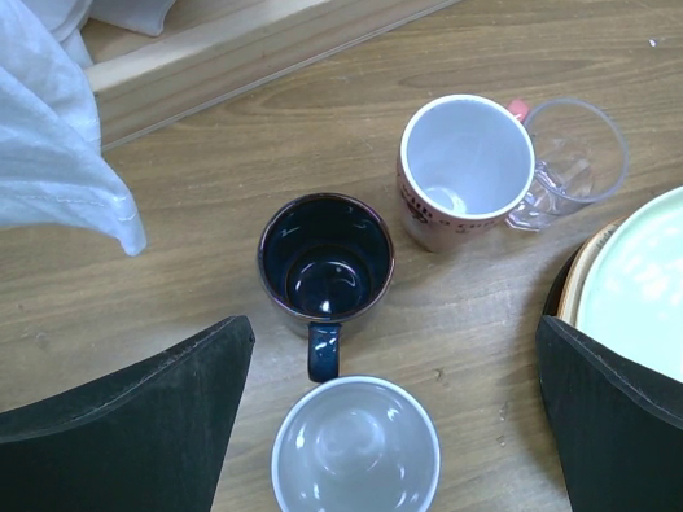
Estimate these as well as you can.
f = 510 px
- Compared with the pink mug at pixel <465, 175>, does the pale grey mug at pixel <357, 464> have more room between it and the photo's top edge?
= yes
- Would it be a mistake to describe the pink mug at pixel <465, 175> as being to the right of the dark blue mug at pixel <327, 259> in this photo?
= no
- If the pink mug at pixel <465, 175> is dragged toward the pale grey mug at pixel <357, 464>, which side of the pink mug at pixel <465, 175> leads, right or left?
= left
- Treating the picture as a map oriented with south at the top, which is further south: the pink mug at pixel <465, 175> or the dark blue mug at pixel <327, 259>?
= the pink mug
